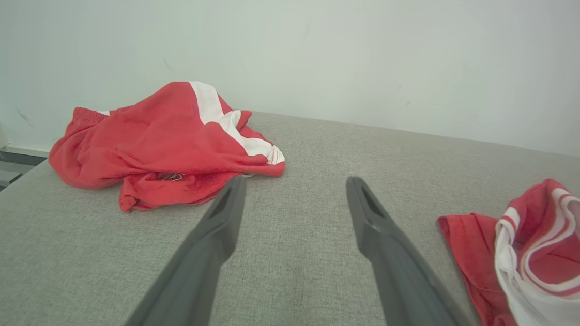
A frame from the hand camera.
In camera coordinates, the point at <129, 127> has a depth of 0.31 metres.
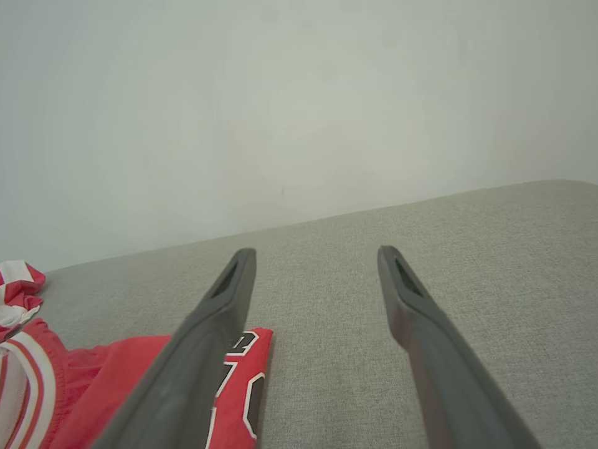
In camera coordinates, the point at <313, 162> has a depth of 0.64 metres.
